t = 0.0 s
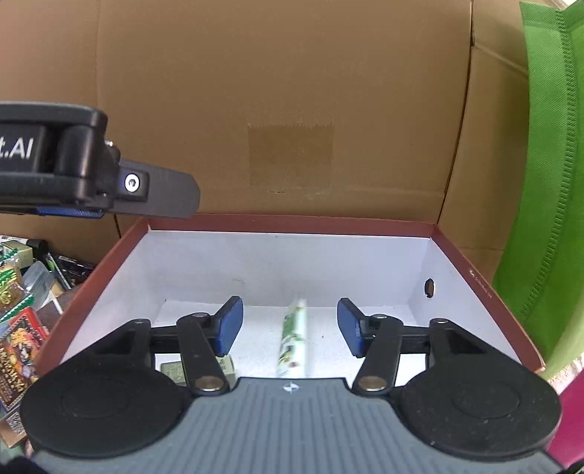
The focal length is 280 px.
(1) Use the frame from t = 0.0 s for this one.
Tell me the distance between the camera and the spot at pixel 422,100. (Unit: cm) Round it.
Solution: 18 cm
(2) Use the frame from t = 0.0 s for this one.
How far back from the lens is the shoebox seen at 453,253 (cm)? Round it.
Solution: 20 cm
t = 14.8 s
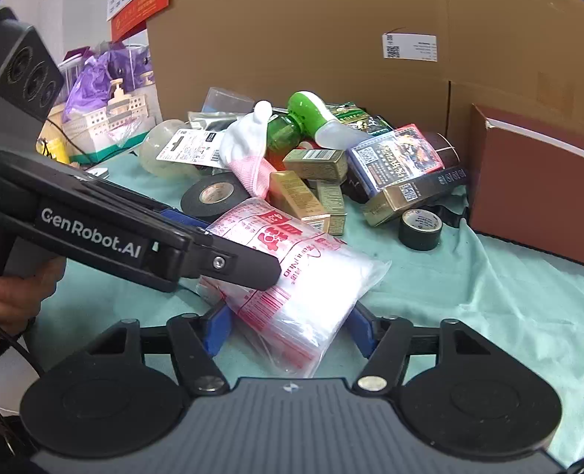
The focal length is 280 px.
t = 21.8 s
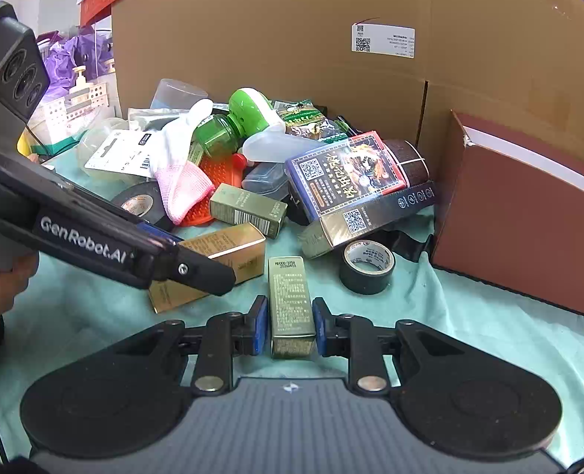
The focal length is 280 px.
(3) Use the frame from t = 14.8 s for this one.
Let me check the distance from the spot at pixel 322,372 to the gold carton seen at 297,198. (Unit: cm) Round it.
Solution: 14 cm
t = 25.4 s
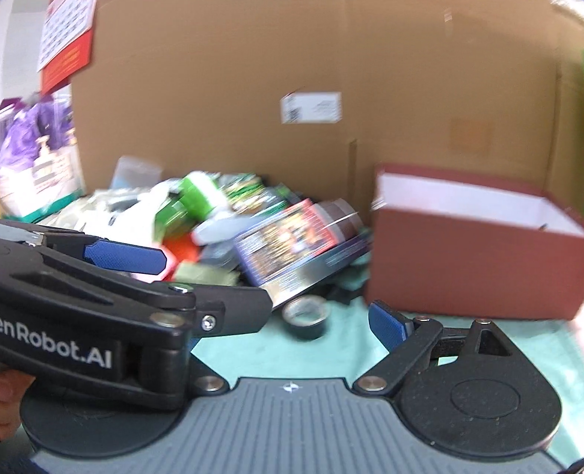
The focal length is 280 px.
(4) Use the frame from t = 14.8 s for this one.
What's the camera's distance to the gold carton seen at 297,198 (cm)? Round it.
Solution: 22 cm
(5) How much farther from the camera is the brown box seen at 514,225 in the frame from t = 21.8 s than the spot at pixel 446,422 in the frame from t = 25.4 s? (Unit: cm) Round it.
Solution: 11 cm
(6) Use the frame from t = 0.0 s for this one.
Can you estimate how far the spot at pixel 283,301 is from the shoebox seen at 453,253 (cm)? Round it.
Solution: 16 cm
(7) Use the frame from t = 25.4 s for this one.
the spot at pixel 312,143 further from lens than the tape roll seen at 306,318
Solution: yes
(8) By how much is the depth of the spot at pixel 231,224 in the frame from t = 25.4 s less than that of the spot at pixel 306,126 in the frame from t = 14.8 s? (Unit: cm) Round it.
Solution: 4 cm
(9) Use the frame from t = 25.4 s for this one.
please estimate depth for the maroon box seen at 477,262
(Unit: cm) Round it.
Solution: 20 cm
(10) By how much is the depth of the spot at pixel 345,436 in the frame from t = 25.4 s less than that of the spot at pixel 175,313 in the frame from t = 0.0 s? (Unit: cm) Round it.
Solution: 21 cm
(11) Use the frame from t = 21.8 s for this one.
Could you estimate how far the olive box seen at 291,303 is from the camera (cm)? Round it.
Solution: 13 cm
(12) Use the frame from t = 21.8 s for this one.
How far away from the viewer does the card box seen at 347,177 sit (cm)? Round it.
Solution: 22 cm
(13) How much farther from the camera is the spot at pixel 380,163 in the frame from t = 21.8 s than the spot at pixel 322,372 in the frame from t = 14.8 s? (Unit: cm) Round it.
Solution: 9 cm
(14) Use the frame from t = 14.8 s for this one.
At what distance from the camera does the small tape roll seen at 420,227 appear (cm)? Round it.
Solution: 21 cm
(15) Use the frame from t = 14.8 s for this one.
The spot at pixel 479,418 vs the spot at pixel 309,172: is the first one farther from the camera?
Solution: no
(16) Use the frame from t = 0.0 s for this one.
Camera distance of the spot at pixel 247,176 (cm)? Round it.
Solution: 21 cm
